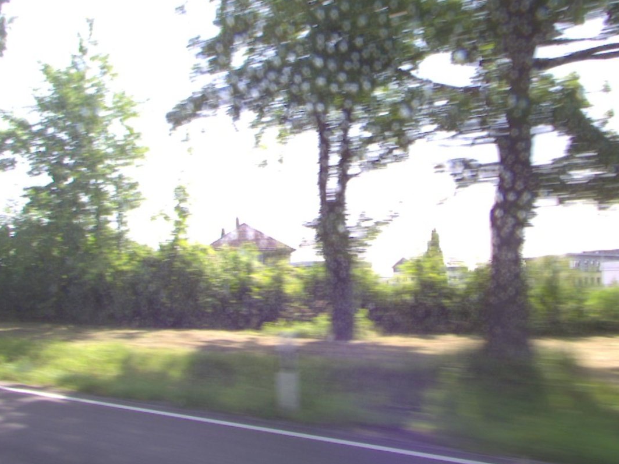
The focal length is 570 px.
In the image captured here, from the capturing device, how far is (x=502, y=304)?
8.67m

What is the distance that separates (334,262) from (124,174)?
821 cm

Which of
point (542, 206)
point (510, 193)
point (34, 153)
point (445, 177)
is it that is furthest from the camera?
point (34, 153)

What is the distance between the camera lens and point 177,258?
2179cm

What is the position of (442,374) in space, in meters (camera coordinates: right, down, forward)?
(2.01, 2.07, 8.50)

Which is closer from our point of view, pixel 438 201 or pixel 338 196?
pixel 438 201

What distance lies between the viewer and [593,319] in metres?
18.6

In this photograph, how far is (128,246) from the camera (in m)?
20.1

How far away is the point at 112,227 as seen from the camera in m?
21.6

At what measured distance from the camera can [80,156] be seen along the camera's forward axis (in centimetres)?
2010

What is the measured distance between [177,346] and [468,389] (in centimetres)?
671

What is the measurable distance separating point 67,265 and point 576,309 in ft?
55.3

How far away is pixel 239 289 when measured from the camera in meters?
21.4

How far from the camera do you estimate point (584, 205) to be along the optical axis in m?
9.21

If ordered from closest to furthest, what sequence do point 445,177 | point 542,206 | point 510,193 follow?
point 542,206
point 510,193
point 445,177

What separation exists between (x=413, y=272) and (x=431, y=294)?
41.5 inches

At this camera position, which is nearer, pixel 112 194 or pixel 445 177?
pixel 445 177

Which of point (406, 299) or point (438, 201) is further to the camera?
point (406, 299)

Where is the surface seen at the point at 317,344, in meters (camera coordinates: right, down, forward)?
(0.20, 2.72, 14.19)

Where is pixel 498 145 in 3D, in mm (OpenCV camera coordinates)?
(2897, -1255, 8880)

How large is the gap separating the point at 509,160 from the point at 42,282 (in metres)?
19.0

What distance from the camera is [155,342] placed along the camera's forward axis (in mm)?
13382

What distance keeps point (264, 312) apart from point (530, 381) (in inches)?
529
